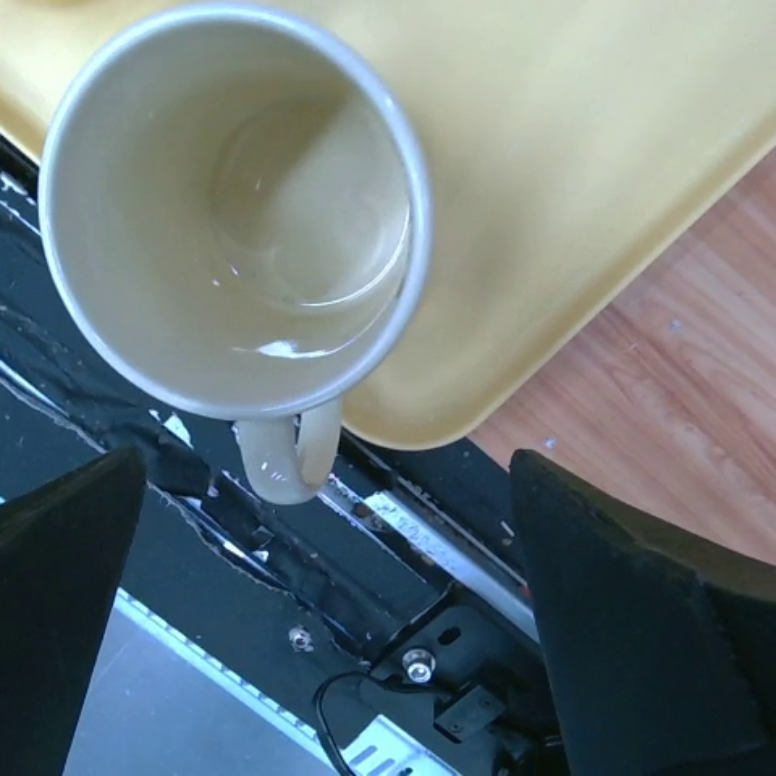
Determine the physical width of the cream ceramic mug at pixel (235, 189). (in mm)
79 mm.
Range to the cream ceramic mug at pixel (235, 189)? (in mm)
206 mm.
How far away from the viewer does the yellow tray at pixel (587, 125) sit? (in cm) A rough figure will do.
19 cm.
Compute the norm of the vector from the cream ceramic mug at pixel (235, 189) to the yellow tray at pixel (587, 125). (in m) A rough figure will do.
0.11 m.
